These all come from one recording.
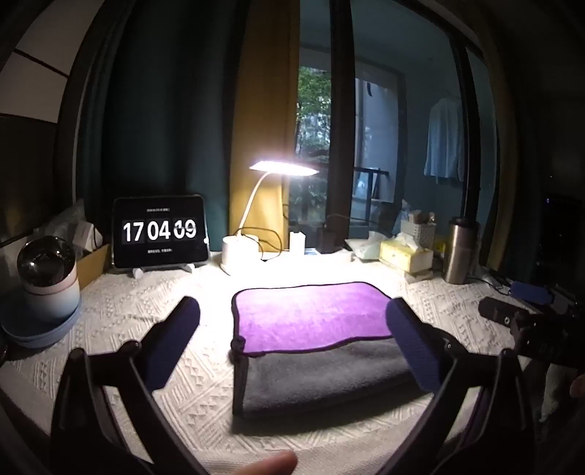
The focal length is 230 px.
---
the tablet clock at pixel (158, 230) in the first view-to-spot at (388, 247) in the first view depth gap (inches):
3.1
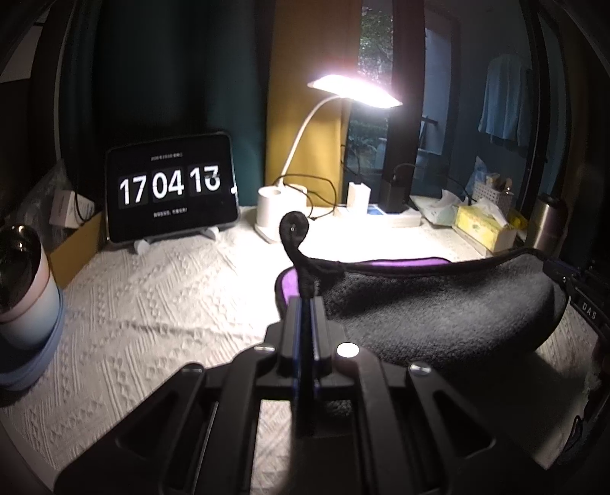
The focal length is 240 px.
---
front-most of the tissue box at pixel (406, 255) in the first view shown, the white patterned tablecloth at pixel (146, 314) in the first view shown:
white patterned tablecloth
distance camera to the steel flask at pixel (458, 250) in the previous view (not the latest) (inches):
17.2
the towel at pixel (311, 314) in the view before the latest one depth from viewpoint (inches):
14.3
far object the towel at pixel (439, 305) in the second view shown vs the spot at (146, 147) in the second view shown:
spot at (146, 147) in the second view shown
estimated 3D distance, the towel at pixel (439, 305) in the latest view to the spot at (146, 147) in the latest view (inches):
18.8
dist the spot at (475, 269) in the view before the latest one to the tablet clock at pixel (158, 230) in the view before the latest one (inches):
32.1
